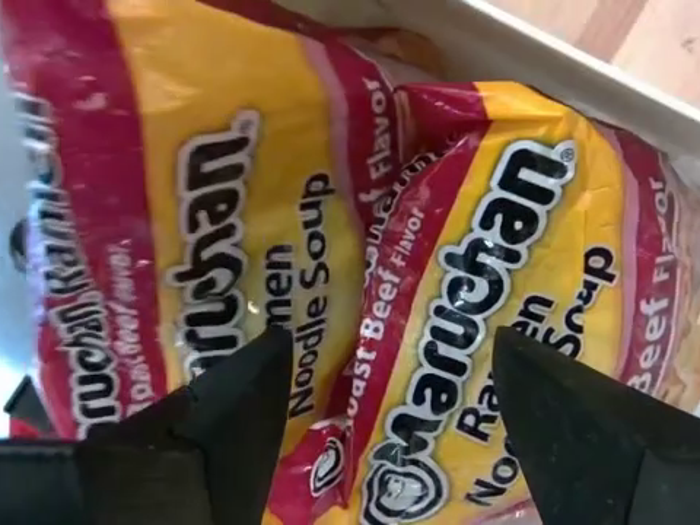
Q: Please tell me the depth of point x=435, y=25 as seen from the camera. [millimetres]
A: 137 millimetres.
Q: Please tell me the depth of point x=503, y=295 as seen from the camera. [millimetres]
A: 98 millimetres.
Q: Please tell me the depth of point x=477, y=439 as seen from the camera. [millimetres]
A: 107 millimetres.
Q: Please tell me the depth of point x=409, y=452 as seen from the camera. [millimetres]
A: 108 millimetres.
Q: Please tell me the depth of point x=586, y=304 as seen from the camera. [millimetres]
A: 99 millimetres.
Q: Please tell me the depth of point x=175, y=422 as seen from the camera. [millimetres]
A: 63 millimetres.
